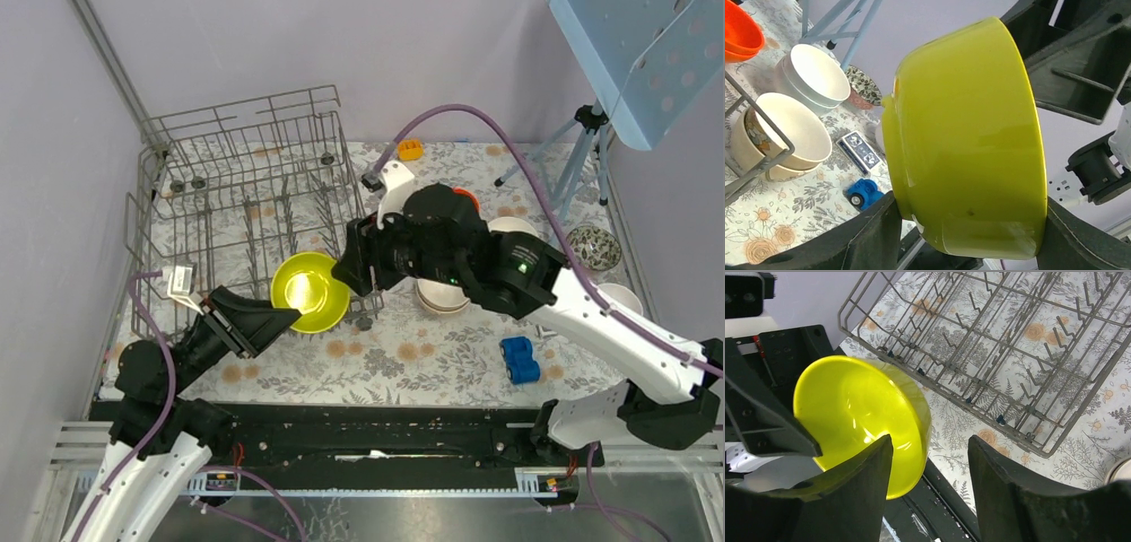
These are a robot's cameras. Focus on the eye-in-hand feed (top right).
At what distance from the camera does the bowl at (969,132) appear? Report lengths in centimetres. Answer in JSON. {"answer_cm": 10.9}
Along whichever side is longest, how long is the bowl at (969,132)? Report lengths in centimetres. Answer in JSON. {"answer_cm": 8.8}
